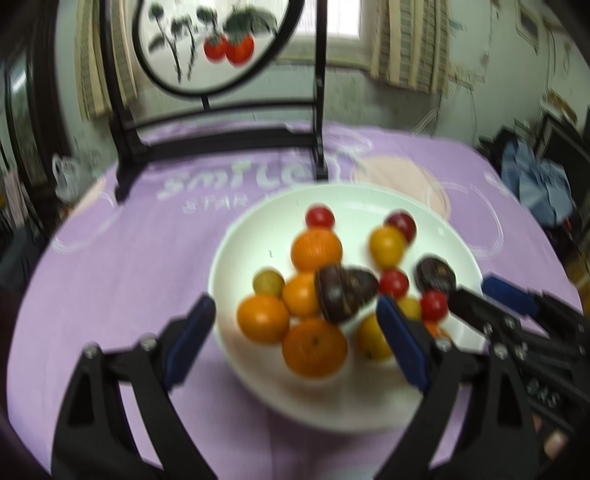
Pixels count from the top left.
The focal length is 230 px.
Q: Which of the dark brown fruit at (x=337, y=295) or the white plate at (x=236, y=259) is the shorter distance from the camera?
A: The dark brown fruit is closer to the camera.
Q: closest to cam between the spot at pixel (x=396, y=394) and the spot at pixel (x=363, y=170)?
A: That would be the spot at pixel (x=396, y=394).
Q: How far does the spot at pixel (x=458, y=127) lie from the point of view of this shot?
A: Estimated at 83.3cm.
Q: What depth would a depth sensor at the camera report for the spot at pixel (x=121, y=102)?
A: The depth is 25.1cm.
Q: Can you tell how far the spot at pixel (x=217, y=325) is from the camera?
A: I'd estimate 14.4cm.
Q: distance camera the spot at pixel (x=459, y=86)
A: 68.6cm or so.
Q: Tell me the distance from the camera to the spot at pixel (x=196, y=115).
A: 28.7cm.
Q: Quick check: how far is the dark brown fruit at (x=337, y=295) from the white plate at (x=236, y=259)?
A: Around 10.6cm.
